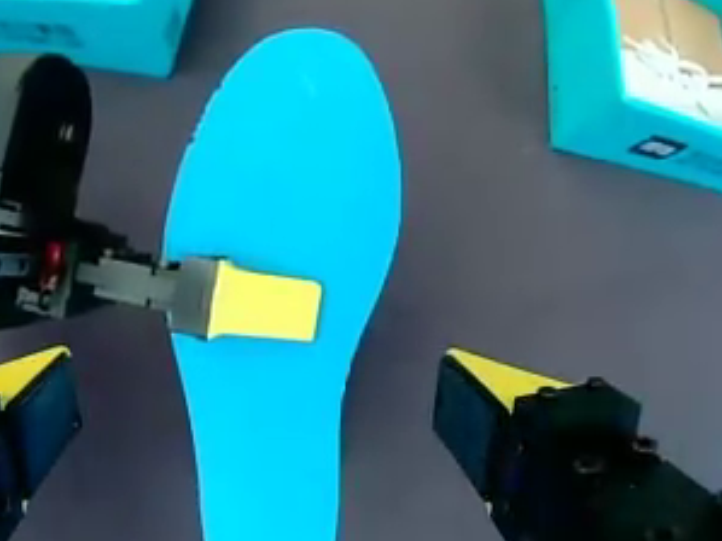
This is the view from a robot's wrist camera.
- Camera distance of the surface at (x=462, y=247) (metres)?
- It's roughly 0.495m from the lens.
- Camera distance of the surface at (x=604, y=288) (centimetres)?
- 52.2cm.
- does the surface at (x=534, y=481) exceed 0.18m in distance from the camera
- no
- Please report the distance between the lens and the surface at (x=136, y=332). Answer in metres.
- It's roughly 0.438m from the lens.
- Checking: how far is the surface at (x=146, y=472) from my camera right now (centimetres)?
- Depth: 43.2cm.
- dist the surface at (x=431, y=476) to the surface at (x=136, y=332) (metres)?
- Around 0.317m, point to point.
